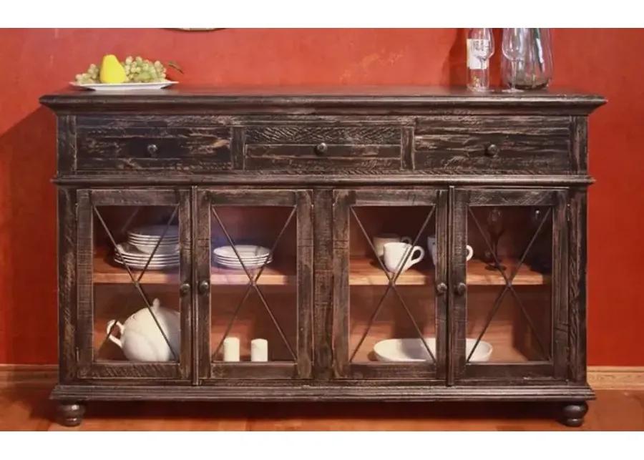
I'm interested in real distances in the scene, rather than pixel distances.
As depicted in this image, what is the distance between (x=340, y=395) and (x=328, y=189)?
59 cm

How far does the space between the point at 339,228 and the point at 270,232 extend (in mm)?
194

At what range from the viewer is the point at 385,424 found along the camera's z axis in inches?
126

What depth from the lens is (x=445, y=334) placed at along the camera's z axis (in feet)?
10.1

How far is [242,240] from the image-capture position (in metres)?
3.05

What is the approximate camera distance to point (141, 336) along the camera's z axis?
10.2 ft

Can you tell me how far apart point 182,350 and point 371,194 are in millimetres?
696

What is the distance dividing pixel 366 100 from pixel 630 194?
1.03 meters

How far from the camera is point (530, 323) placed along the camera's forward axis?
3092mm

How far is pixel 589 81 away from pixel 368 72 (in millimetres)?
701

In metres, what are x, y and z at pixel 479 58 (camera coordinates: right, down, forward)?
(0.47, -0.51, 3.26)

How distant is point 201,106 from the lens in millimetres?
3002

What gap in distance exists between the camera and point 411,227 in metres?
3.06

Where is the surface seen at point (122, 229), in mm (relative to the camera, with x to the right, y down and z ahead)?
(-565, -2, 3066)

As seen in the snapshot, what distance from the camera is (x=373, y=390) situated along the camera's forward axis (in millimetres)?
3098

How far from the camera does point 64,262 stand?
3.06m

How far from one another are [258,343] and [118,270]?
448 mm

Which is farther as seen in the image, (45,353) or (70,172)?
(45,353)

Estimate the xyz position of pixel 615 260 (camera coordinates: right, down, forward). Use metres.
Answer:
(0.95, 0.10, 3.52)
